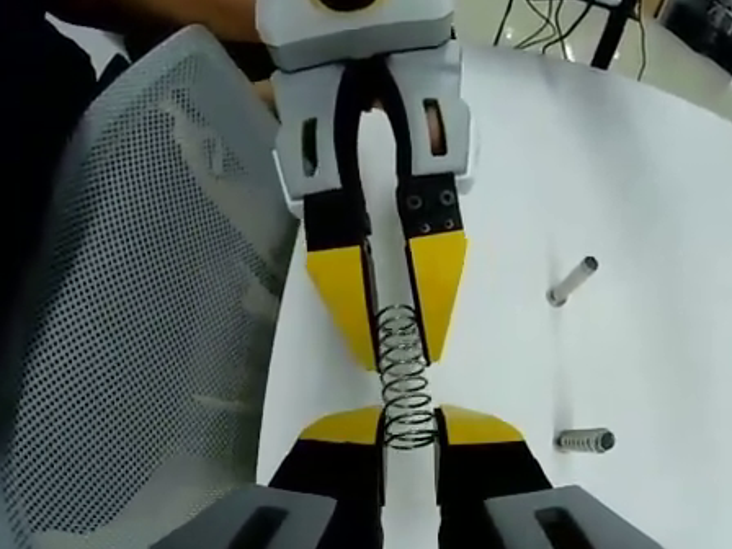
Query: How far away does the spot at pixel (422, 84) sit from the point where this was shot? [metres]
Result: Roughly 0.127 metres.
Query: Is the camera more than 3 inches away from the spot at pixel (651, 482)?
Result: yes
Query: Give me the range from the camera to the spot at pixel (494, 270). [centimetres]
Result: 25.4 centimetres or so.
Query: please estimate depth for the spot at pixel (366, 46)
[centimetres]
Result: About 12.1 centimetres from the camera.
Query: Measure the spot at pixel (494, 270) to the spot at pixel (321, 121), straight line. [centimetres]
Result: Roughly 18.0 centimetres.
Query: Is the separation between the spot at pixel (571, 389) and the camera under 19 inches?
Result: yes
